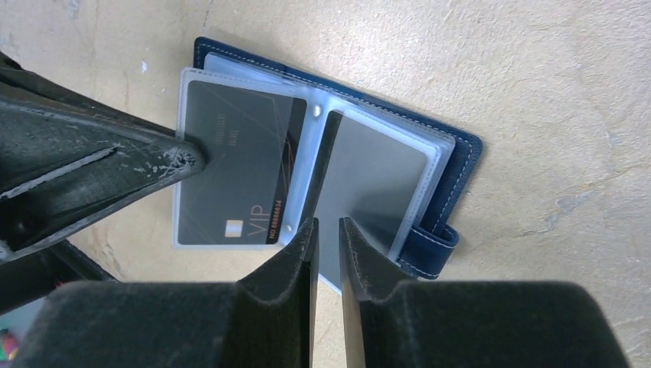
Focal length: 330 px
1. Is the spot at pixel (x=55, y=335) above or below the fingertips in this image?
below
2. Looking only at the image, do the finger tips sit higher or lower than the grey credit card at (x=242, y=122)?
lower
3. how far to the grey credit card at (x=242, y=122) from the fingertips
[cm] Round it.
6 centimeters
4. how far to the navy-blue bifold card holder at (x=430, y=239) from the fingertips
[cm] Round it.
4 centimeters
